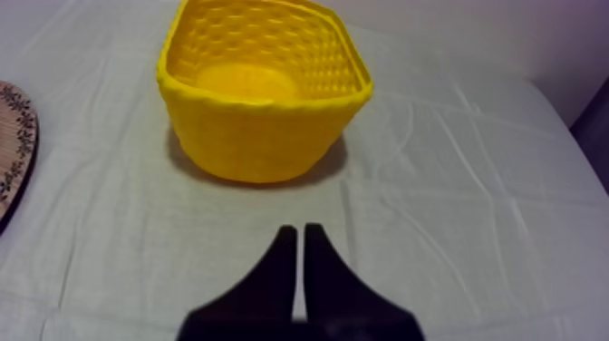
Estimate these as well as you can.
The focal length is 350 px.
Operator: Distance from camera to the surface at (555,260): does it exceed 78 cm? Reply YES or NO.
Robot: NO
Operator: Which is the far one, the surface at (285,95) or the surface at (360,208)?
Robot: the surface at (285,95)
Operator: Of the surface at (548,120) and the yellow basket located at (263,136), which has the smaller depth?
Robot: the yellow basket located at (263,136)
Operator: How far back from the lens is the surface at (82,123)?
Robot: about 31.8 cm
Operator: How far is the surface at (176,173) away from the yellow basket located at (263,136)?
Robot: about 10.5 cm
